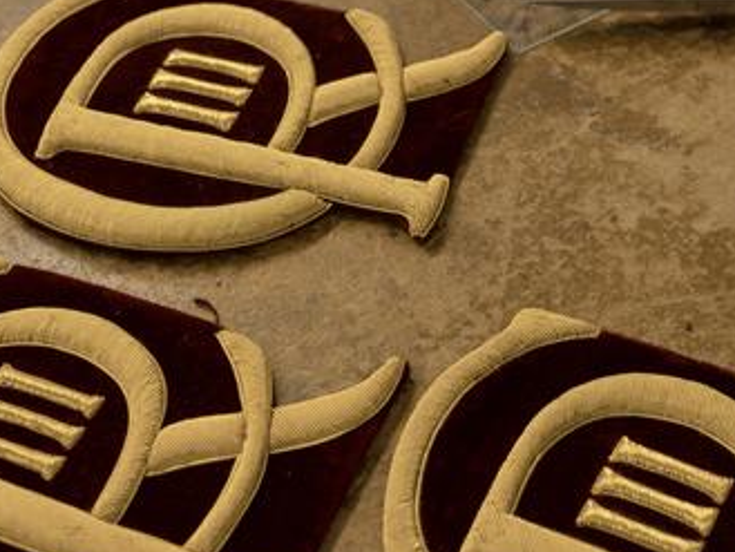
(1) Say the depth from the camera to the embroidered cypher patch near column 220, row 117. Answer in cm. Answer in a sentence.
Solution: Seen from the camera, the embroidered cypher patch near column 220, row 117 lies at a depth of 55.8 cm.
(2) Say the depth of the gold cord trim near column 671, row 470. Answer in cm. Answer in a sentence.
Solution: Seen from the camera, the gold cord trim near column 671, row 470 lies at a depth of 48.5 cm.
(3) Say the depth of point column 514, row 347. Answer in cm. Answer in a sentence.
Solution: Seen from the camera, point column 514, row 347 lies at a depth of 50.8 cm.
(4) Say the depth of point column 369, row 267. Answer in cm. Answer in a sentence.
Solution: Seen from the camera, point column 369, row 267 lies at a depth of 53.8 cm.
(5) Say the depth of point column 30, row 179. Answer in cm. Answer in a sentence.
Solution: Seen from the camera, point column 30, row 179 lies at a depth of 54.2 cm.
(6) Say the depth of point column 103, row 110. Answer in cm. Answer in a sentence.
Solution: Seen from the camera, point column 103, row 110 lies at a depth of 56.0 cm.
